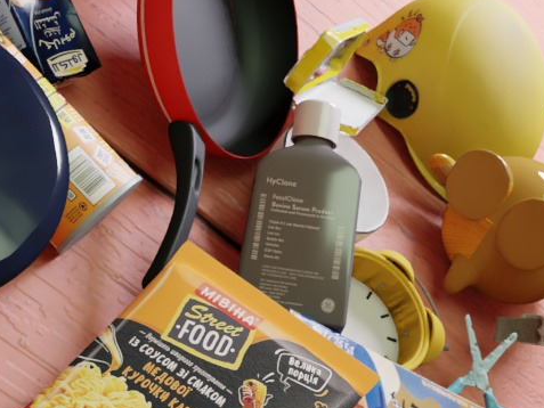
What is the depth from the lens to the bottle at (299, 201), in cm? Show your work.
Edge pixels: (314, 99), (291, 309)
True size across the line of sight ≈ 16.0 cm
Size in pixels = √((314 − 291)² + (309 − 99)²) = 211 px
Focal length ≈ 1050 px
Depth = focal length × true size / size in pixels = 1050 × 16.0 / 211 = 79.6 cm
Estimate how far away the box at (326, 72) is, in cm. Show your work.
Edge pixels: (368, 24), (295, 106)
True size across the line of sight ≈ 10.0 cm
Size in pixels = √((368 − 295)² + (106 − 24)²) = 110 px
Depth = focal length × true size / size in pixels = 1050 × 10.0 / 110 = 95.5 cm
